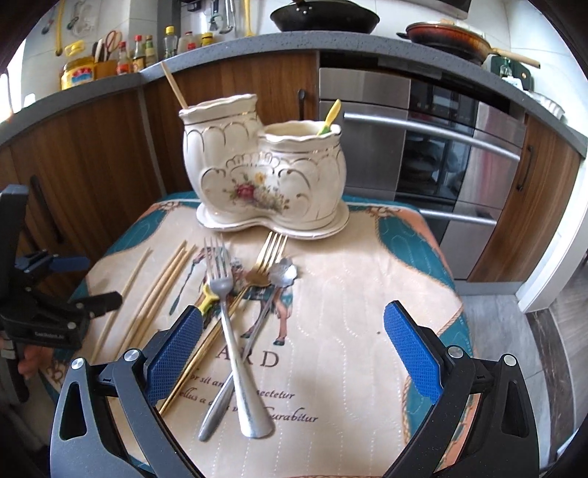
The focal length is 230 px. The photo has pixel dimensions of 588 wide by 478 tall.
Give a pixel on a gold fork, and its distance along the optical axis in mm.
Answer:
[268, 253], 231 mm

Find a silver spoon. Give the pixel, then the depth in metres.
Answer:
[283,274], 0.209 metres

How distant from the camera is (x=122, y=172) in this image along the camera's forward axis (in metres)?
0.431

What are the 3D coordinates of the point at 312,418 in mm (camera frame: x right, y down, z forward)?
(11, 111, 111)

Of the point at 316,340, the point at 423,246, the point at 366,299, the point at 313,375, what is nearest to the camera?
the point at 313,375

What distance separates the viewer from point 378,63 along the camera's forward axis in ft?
1.334

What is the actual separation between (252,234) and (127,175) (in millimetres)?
459

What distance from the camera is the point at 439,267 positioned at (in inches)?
8.16

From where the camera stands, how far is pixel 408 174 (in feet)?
1.601

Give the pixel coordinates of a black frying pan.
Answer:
(323,16)

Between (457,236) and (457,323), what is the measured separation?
0.551 metres

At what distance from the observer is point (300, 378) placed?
135 millimetres

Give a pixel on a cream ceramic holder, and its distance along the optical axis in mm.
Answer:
(265,172), 197 mm

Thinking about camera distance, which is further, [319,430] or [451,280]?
[451,280]

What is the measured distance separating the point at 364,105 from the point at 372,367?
1.564ft

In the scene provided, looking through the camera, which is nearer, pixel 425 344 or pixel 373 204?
pixel 425 344

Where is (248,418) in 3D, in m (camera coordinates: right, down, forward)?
(-0.029, 0.113, 0.112)

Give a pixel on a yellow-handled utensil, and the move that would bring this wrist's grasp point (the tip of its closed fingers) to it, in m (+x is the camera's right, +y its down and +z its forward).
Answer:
[207,298], offset (-0.077, 0.012, 0.055)

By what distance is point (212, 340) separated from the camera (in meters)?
0.158

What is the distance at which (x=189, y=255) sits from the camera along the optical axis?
0.237 m

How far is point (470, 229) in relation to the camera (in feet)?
1.760

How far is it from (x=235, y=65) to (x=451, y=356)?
0.568m
